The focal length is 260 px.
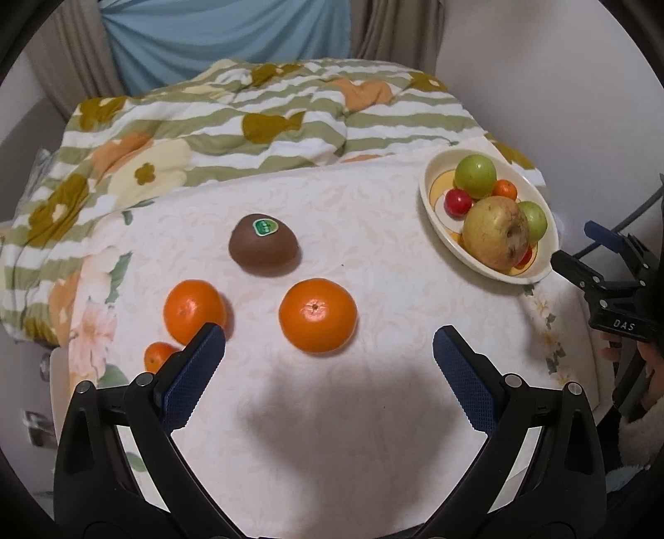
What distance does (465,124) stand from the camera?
670mm

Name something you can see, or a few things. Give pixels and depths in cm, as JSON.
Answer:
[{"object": "green sticker", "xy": [265, 227], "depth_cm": 21.4}, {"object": "tiny mandarin", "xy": [157, 357], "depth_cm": 16.5}, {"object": "pale floral tablecloth", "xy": [374, 434], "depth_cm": 16.7}]

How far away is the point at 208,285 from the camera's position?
0.640ft

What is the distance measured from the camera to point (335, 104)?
632 mm

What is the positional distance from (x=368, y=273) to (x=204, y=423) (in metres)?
0.21

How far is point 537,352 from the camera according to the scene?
191mm

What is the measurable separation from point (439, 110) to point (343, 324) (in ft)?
2.70

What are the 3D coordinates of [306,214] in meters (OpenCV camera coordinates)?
(-0.025, -0.042, 0.270)

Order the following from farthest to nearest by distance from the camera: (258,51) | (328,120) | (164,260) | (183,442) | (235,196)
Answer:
1. (258,51)
2. (328,120)
3. (235,196)
4. (164,260)
5. (183,442)

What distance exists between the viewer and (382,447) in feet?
0.53

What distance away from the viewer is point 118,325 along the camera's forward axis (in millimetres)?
201

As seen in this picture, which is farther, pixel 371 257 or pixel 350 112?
pixel 350 112

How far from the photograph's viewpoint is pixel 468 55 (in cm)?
73.1

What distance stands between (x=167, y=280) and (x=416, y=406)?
269mm

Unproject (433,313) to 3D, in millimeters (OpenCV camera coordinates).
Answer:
(96, 54, 219)

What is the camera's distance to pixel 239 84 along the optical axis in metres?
0.78

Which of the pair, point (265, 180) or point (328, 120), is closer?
point (265, 180)

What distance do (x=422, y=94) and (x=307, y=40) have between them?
778 millimetres
